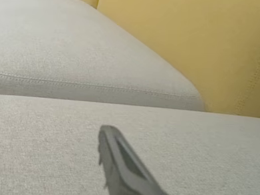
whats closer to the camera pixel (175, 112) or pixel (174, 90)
pixel (175, 112)
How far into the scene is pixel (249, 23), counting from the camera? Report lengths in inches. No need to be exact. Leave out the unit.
33
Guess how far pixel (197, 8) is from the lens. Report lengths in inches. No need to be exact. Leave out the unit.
39
